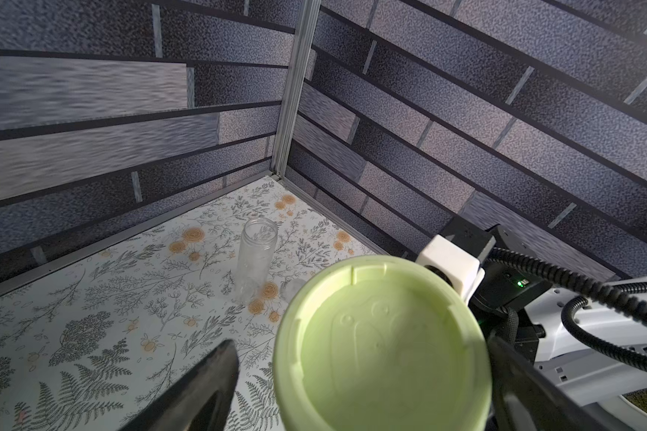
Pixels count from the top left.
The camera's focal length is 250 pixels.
please estimate depth for the lime-green lid at [380, 359]
=> Approx. 9.0 cm
